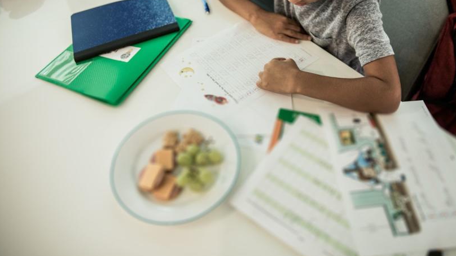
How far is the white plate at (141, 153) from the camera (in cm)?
56.2
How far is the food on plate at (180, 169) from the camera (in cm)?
56.0
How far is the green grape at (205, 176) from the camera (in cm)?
53.6
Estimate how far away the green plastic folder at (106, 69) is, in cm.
75.4
